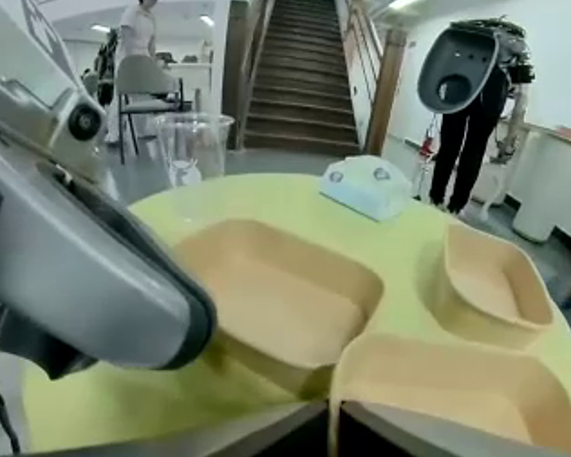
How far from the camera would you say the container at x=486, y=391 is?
~12.0 cm
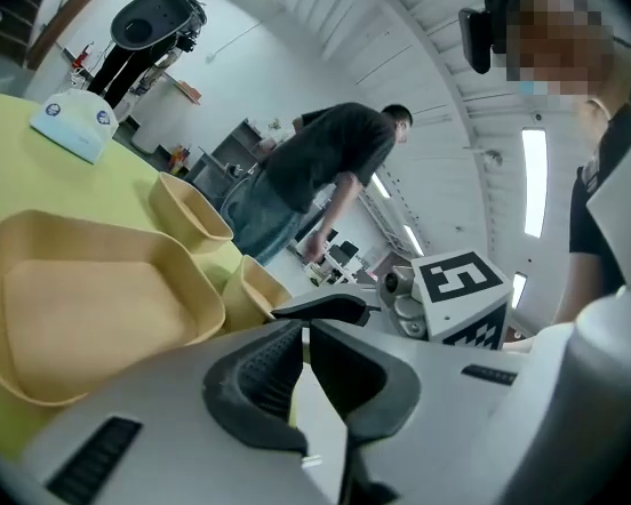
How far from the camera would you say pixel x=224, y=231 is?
~31.0 cm
